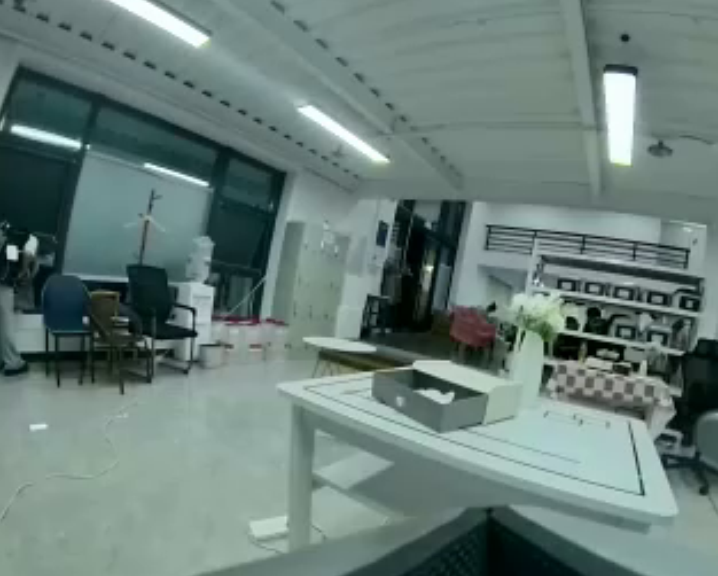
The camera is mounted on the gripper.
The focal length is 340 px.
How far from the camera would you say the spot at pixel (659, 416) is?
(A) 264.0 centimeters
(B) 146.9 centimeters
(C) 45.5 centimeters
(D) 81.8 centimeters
(B) 146.9 centimeters
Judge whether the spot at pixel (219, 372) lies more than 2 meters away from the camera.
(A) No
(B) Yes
(B) Yes
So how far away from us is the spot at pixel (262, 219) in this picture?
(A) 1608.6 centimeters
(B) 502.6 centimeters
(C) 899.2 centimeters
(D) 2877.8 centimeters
(B) 502.6 centimeters
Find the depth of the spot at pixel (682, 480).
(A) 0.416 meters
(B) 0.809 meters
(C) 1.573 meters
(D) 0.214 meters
(C) 1.573 meters
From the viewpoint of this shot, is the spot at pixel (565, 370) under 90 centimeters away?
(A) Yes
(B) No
(B) No
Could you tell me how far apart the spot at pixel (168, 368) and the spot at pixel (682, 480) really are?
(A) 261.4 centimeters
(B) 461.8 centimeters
(B) 461.8 centimeters
